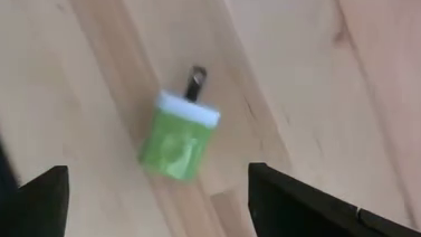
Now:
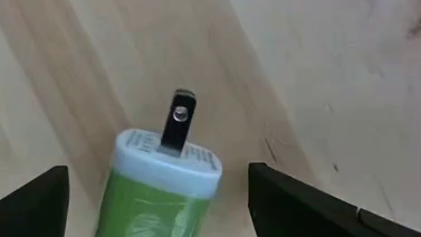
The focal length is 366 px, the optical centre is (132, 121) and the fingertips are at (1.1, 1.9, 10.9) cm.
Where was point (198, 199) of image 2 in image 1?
[206, 128]
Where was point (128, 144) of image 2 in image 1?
[167, 94]
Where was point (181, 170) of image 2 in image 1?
[197, 109]
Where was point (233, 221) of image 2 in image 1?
[225, 158]
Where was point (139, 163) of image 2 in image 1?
[173, 103]
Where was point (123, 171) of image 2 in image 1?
[164, 108]
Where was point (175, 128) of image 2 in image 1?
[193, 88]
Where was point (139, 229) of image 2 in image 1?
[169, 140]
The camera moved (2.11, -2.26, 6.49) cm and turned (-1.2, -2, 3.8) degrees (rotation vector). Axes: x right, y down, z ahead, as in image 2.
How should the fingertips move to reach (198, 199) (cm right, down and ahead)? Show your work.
In image 1: (206, 128)
Lens distortion: small
Corrected for the turn = (206, 128) rotated by (1.2, 2, -3.8) degrees = (219, 115)
Shift in y = 115 - 199 = -84 px
Pixels from centre = 115 - 121 = -6 px
Depth = (focal length * move down - pixels from centre * move ahead) / shift = (366 * (-2.26) - (-6) * 6.49) / (-84) = (-827.16 - (-38.94)) / (-84) = -788.22 / (-84) = 9.4 cm
Right of the camera = (x - centre x) * depth / focal length = (198 - 132) * 9.4 / 366 = 1.7 cm
Down from the camera = (y - centre y) * depth / focal length = (199 - 121) * 9.4 / 366 = 2.0 cm
Offset = (right, down, depth) - fingertips = (1.7, 2.0, 9.4) - (1.1, 1.9, 10.9) = (0.6, 0.1, -1.5) cm
Is that point where the fingertips would close? yes
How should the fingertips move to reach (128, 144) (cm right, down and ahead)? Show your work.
In image 1: (167, 94)
Lens distortion: small
Corrected for the turn = (167, 94) rotated by (1.2, 2, -3.8) degrees = (178, 83)
Shift in y = 83 - 144 = -61 px
Pixels from centre = 83 - 121 = -38 px
Depth = (focal length * move down - pixels from centre * move ahead) / shift = (366 * (-2.26) - (-38) * 6.49) / (-61) = (-827.16 - (-246.62)) / (-61) = -580.54 / (-61) = 9.5 cm
Right of the camera = (x - centre x) * depth / focal length = (128 - 132) * 9.5 / 366 = -0.1 cm
Down from the camera = (y - centre y) * depth / focal length = (144 - 121) * 9.5 / 366 = 0.6 cm
Offset = (right, down, depth) - fingertips = (-0.1, 0.6, 9.5) - (1.1, 1.9, 10.9) = (-1.2, -1.3, -1.4) cm
Is that point where the fingertips would close? maybe
